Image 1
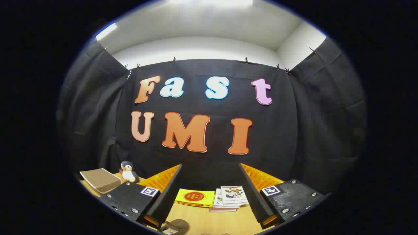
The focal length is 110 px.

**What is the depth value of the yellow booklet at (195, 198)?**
458 mm.

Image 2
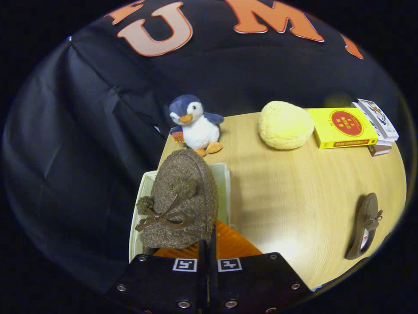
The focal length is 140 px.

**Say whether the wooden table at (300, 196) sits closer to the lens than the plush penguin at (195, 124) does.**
Yes.

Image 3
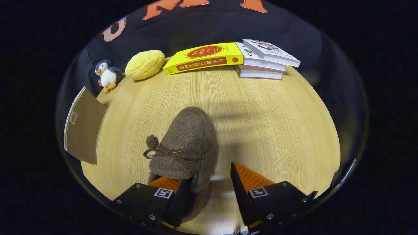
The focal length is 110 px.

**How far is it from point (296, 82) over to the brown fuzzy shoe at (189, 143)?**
379 mm.

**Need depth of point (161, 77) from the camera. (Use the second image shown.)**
549 mm.

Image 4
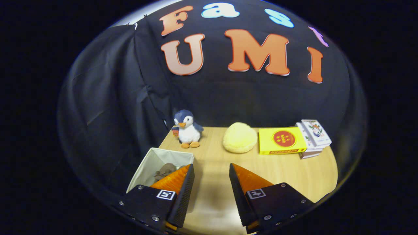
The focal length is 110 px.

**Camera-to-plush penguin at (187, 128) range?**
532 mm.

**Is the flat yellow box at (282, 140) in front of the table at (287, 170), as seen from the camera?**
No.

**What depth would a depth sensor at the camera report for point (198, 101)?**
749 mm.

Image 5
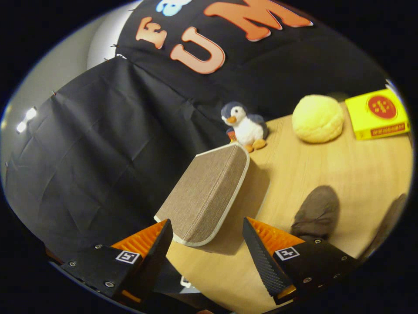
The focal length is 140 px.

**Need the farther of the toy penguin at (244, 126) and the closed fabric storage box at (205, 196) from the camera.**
The toy penguin.

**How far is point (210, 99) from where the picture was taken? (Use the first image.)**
803 mm.

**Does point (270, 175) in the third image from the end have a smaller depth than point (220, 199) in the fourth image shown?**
Yes.

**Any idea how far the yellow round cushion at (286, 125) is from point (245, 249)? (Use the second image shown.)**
339 mm.

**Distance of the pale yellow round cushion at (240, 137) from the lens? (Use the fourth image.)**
452 mm.

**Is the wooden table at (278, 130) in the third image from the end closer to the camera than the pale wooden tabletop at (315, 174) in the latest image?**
Yes.

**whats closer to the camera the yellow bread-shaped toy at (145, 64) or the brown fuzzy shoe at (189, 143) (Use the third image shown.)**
The brown fuzzy shoe.

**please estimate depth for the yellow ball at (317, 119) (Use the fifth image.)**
258 mm.

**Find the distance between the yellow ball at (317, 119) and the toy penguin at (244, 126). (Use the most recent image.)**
273 mm.

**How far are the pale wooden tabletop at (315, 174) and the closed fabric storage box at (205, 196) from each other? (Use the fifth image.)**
269 mm.

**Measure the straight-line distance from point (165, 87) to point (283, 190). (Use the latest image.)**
985 mm.

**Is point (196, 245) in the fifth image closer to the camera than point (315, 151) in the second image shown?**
Yes.

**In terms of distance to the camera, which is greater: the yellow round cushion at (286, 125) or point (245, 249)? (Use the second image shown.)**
The yellow round cushion at (286, 125).

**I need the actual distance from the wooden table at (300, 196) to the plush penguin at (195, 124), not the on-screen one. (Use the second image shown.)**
370 mm.

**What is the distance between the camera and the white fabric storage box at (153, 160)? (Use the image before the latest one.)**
350 mm.

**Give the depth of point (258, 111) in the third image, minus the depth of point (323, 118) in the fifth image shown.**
-42 mm.

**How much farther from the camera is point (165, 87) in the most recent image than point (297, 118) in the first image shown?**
138 mm.

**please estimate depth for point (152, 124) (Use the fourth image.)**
826 mm.

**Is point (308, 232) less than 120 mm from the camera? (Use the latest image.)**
No.

